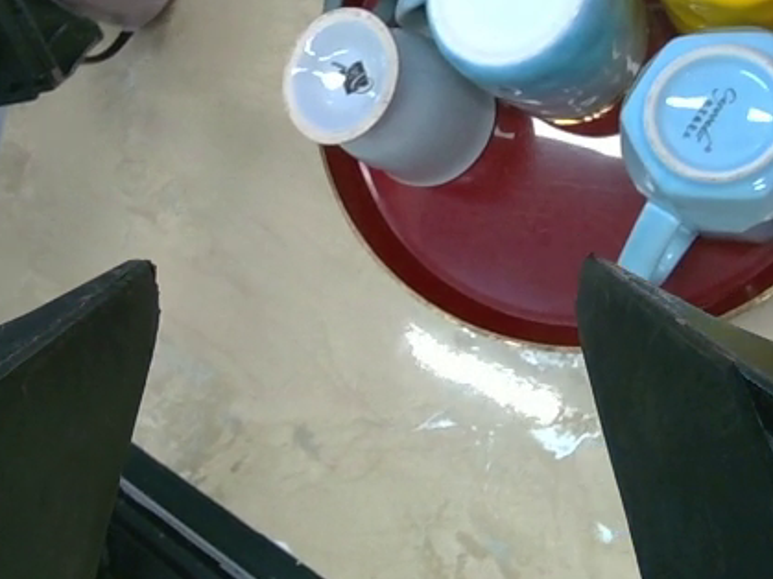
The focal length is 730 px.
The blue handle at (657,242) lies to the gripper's right.
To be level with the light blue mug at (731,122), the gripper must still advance 4 inches.
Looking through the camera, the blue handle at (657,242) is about 11 inches away.
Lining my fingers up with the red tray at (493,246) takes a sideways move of 3 inches right.
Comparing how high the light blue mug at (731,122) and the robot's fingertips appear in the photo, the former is higher.
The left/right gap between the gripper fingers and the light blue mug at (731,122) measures 5 inches right.
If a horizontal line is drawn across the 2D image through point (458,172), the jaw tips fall below it.
